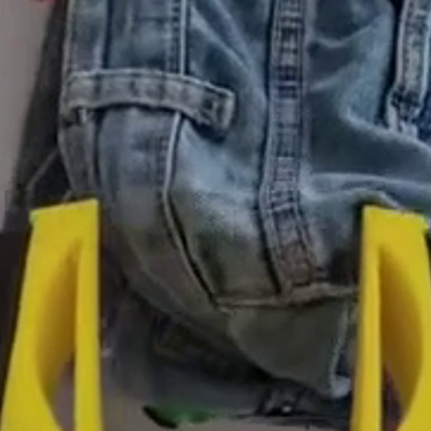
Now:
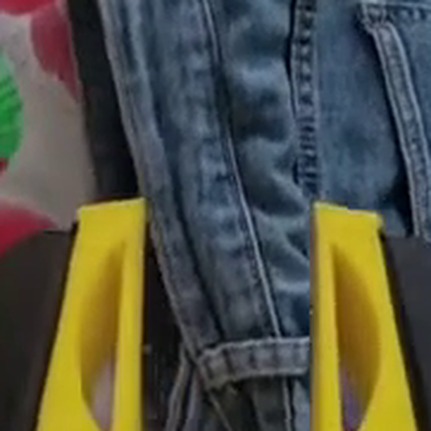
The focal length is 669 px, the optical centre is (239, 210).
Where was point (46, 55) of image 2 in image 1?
out of view
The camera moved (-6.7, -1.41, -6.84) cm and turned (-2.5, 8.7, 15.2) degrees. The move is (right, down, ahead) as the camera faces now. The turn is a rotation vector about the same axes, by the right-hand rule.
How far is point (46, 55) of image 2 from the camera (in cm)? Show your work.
Match in image 1: out of view, so can't triangulate
Depth by eye ~ 28.7 cm
